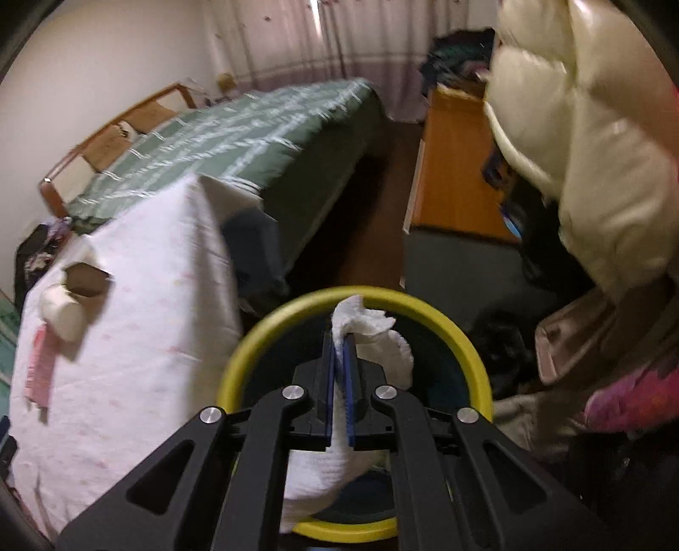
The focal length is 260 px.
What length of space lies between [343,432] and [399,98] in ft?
9.203

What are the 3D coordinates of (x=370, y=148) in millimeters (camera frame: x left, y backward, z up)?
(-291, -2021, 1098)

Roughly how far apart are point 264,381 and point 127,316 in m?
0.170

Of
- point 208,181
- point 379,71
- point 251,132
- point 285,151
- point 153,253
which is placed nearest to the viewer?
point 153,253

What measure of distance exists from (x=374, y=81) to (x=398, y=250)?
78.34 inches

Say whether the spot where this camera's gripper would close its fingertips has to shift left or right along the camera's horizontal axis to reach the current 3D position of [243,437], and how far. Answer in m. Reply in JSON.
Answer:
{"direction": "left", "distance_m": 0.027}

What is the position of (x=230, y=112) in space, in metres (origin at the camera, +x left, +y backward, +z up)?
(0.772, -1.511, 1.207)

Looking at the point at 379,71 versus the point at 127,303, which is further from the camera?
the point at 379,71

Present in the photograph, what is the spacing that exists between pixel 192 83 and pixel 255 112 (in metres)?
1.886

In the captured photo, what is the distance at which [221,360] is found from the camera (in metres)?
0.239

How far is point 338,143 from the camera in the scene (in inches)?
44.84

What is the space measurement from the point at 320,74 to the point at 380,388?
9.872ft

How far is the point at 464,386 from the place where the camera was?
0.197 m

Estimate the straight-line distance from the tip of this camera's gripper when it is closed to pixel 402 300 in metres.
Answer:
0.127

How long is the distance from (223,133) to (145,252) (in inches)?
47.59

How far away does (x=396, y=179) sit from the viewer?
1.680 m

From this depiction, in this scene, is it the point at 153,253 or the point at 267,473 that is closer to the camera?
the point at 267,473

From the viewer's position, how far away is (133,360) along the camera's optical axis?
0.180 m

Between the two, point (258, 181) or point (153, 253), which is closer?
point (153, 253)

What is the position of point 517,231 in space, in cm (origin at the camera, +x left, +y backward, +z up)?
(-36.9, -43.2, 9.4)

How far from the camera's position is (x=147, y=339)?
0.193 m

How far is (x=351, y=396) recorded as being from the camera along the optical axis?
77 millimetres

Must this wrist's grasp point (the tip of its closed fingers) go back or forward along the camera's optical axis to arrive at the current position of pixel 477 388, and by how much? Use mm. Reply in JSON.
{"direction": "forward", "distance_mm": 47}

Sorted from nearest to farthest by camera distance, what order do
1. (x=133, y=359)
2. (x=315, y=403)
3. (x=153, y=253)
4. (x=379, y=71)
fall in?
(x=315, y=403)
(x=133, y=359)
(x=153, y=253)
(x=379, y=71)

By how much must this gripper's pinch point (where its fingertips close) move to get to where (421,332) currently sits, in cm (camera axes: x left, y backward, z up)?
(-8.1, -11.1, -1.6)

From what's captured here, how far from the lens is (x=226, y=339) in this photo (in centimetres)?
27.2

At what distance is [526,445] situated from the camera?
0.277 metres
